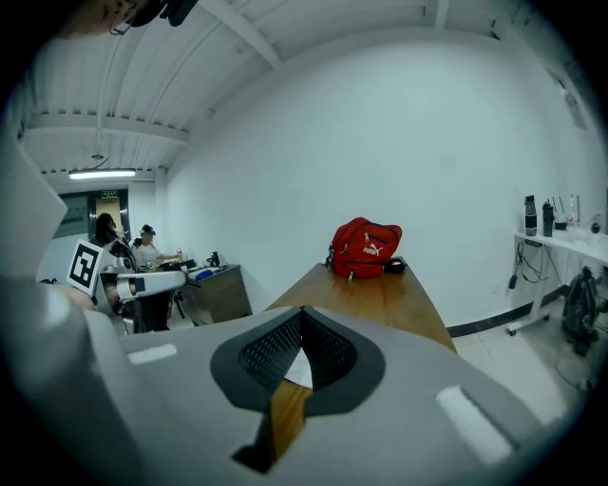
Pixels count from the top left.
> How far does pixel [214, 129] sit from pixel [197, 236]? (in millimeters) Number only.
1488
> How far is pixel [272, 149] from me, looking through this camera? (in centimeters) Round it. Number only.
108
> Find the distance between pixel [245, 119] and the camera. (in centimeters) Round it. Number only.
114
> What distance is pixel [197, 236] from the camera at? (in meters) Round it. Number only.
1.82
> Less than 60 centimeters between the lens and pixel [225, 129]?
No.
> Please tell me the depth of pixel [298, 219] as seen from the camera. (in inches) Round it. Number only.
43
